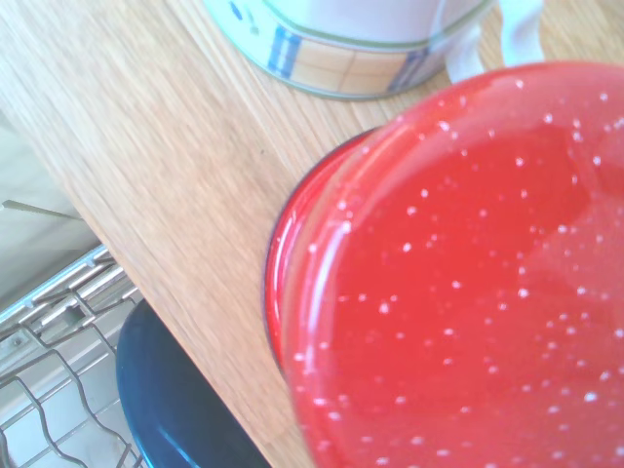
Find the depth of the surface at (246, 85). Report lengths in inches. 6.5 in
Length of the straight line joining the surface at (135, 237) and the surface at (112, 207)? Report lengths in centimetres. 1.0 cm
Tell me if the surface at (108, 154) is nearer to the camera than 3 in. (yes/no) no
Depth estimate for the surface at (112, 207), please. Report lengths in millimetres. 160 mm
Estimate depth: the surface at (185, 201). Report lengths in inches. 6.4 in
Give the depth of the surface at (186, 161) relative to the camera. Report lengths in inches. 6.4 in
